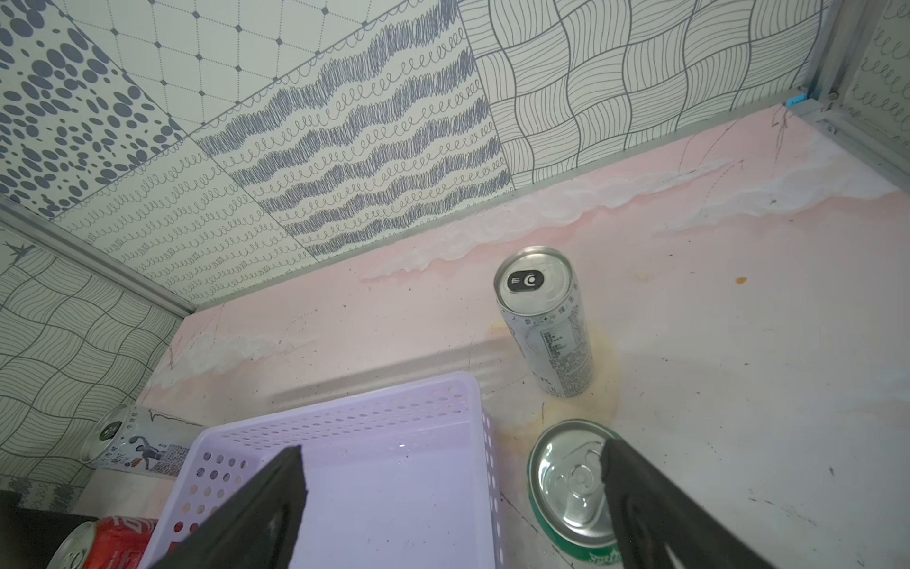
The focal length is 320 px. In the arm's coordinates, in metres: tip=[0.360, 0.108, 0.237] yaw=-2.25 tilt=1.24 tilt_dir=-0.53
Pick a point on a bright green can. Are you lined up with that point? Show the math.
Bright green can: at (567, 496)
Going straight down, the gripper lands at: (536, 521)
Offset right in the image ≈ 0.019 m
Offset up in the image ≈ 0.009 m
Image right, in the arm's axes = (cos(yaw), sin(yaw)) = (cos(-2.25), sin(-2.25)) = (-0.628, -0.778)
Image up, in the arm's axes = (-sin(yaw), cos(yaw)) = (0.778, -0.628)
Move = offset right × image right + offset up × image up = 0.019 × (-0.628, -0.778) + 0.009 × (0.778, -0.628) = (-0.005, -0.020) m
Goal = tip + move = (0.360, 0.108) + (-0.005, -0.020) = (0.355, 0.088) m
Length of the move = √((-0.005)² + (-0.020)²) = 0.021 m
Lined up (within 0.02 m)? 0.021 ≥ 0.02, so no
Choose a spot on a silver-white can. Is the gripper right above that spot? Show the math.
Silver-white can: at (535, 283)
Going straight down, the gripper lands at: (536, 521)
Offset right in the image ≈ 0.029 m
Offset up in the image ≈ 0.116 m
Image right, in the arm's axes = (cos(yaw), sin(yaw)) = (cos(-2.25), sin(-2.25)) = (-0.628, -0.778)
Image up, in the arm's axes = (-sin(yaw), cos(yaw)) = (0.778, -0.628)
Move = offset right × image right + offset up × image up = 0.029 × (-0.628, -0.778) + 0.116 × (0.778, -0.628) = (0.072, -0.095) m
Goal = tip + move = (0.360, 0.108) + (0.072, -0.095) = (0.432, 0.013) m
Length of the move = √(0.072² + (-0.095)²) = 0.119 m
Lined up (within 0.02 m)? 0.119 ≥ 0.02, so no
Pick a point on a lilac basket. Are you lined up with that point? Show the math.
Lilac basket: at (399, 465)
Going straight down, the gripper lands at: (536, 521)
Offset right in the image ≈ -0.154 m
Offset up in the image ≈ 0.065 m
Image right, in the arm's axes = (cos(yaw), sin(yaw)) = (cos(-2.25), sin(-2.25)) = (-0.628, -0.778)
Image up, in the arm's axes = (-sin(yaw), cos(yaw)) = (0.778, -0.628)
Move = offset right × image right + offset up × image up = -0.154 × (-0.628, -0.778) + 0.065 × (0.778, -0.628) = (0.147, 0.079) m
Goal = tip + move = (0.360, 0.108) + (0.147, 0.079) = (0.507, 0.187) m
Length of the move = √(0.147² + 0.079²) = 0.167 m
Lined up (within 0.02 m)? 0.167 ≥ 0.02, so no
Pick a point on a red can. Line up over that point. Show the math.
Red can: at (105, 544)
Going straight down, the gripper lands at: (536, 521)
Offset right in the image ≈ -0.401 m
Offset up in the image ≈ 0.003 m
Image right, in the arm's axes = (cos(yaw), sin(yaw)) = (cos(-2.25), sin(-2.25)) = (-0.628, -0.778)
Image up, in the arm's axes = (-sin(yaw), cos(yaw)) = (0.778, -0.628)
Move = offset right × image right + offset up × image up = -0.401 × (-0.628, -0.778) + 0.003 × (0.778, -0.628) = (0.254, 0.310) m
Goal = tip + move = (0.360, 0.108) + (0.254, 0.310) = (0.614, 0.418) m
Length of the move = √(0.254² + 0.310²) = 0.401 m
Lined up already (within 0.02 m)? 0.401 ≥ 0.02, so no
